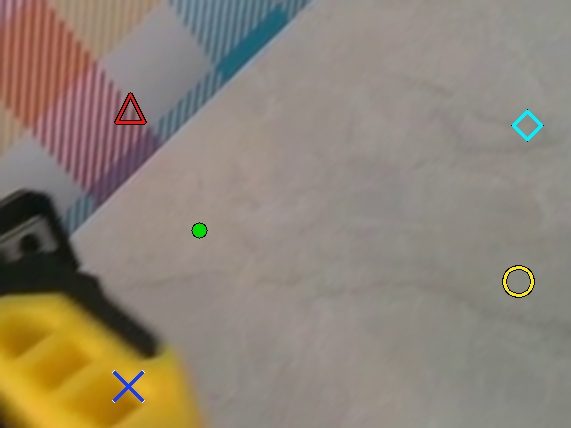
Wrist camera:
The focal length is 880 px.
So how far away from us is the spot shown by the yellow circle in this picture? 49.9 centimeters
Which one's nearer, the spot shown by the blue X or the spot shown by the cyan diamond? the spot shown by the blue X
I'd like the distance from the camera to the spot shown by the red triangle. 81.5 centimeters
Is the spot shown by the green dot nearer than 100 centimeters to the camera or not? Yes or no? yes
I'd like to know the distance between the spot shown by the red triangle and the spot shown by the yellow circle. 43.6 centimeters
